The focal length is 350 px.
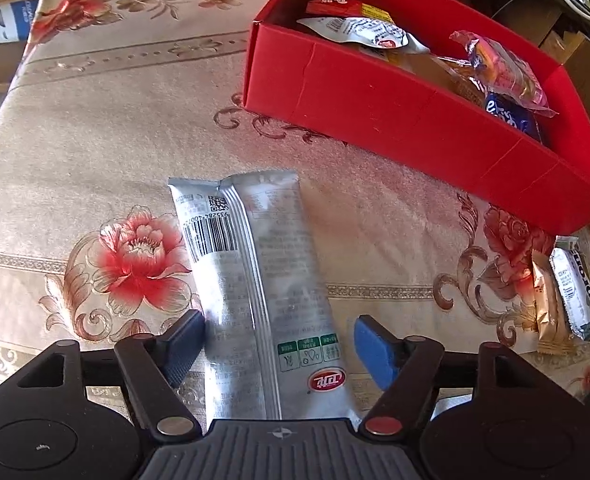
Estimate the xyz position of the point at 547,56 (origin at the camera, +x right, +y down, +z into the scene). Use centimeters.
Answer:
(26.4, -18.9, 26.0)

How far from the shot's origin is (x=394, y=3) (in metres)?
0.274

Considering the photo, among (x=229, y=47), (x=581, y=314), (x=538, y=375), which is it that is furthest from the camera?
(x=229, y=47)

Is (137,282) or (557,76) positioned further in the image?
(557,76)

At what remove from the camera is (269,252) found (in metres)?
0.159

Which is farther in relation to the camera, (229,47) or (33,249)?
(229,47)

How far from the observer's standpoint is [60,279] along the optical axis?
14.9cm

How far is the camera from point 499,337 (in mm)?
193

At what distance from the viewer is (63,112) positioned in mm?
190

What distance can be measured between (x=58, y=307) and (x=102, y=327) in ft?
0.088

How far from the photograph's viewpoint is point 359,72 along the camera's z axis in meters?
0.174

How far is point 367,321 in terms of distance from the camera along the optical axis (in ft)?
0.450

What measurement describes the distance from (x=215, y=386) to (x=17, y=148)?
0.634ft

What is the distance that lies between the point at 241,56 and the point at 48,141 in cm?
15.6

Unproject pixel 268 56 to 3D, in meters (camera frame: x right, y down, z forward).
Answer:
(-0.014, -0.103, 0.179)

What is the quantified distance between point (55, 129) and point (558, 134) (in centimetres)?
42.2

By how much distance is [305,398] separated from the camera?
0.146 meters

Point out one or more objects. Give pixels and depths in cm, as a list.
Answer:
- red box (401, 120): 19.6 cm
- flowered tablecloth (61, 148): 17.9 cm
- long silver packet (264, 300): 15.1 cm
